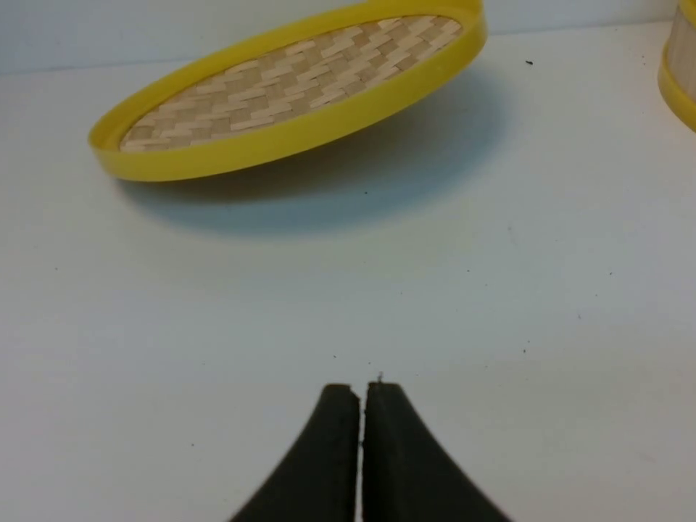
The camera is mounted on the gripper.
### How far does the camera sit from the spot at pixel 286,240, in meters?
roughly 0.37 m

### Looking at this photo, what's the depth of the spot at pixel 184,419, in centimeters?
roughly 28 cm

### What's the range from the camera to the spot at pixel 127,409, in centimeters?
roughly 29 cm

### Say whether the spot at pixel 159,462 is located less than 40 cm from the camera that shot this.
yes

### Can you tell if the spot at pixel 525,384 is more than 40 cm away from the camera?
no

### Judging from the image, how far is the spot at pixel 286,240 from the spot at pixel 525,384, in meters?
roughly 0.16 m

